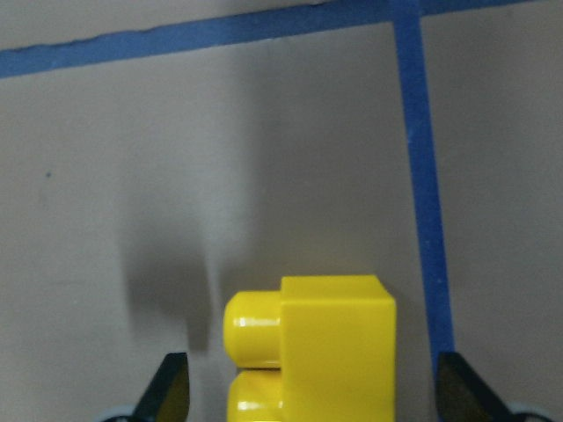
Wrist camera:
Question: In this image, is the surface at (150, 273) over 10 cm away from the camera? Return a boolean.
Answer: true

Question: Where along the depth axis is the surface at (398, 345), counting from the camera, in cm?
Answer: The surface at (398, 345) sits about 16.9 cm away.

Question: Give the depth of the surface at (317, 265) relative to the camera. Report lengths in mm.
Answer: Somewhere near 164 mm.

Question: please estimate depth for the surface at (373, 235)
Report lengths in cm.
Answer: The surface at (373, 235) sits about 16.2 cm away.

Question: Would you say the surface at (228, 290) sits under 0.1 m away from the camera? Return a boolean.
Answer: false

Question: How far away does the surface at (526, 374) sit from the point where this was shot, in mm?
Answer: It's 171 mm away.

